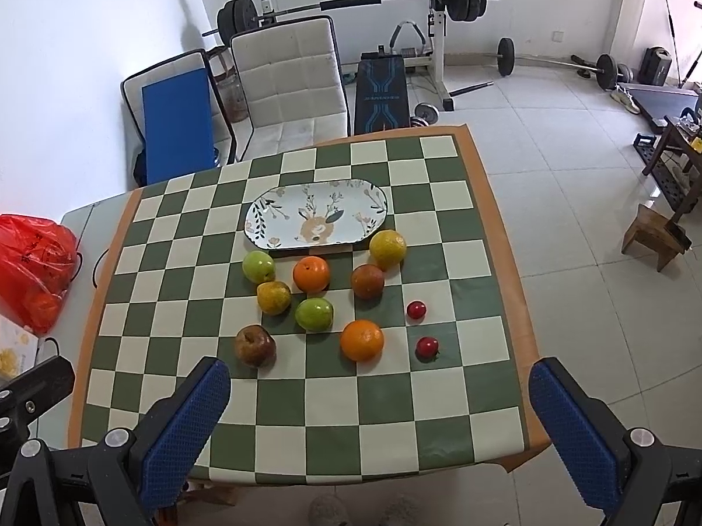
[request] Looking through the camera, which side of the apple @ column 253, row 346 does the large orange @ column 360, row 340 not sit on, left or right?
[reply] Left
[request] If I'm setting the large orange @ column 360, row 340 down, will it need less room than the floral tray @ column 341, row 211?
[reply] Yes
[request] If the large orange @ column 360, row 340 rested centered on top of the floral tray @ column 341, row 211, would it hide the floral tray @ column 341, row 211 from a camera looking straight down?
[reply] No
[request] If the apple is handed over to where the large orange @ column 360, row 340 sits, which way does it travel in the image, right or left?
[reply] Right
